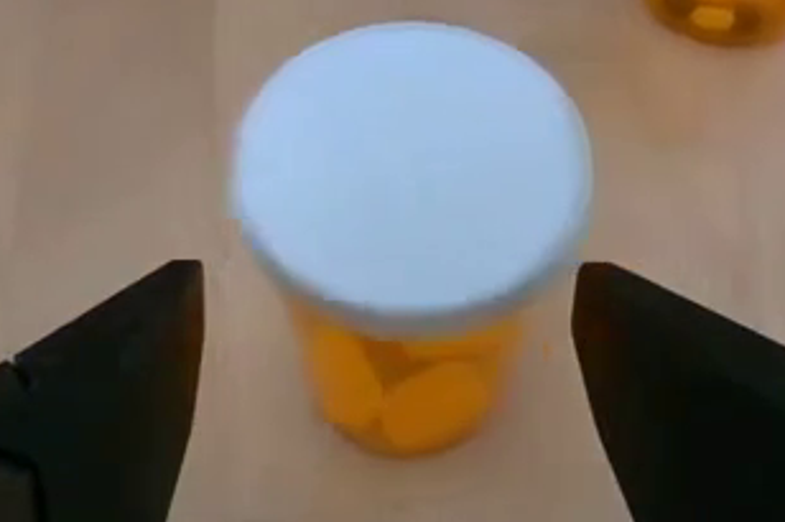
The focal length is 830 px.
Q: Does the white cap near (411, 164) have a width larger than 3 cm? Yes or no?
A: Yes.
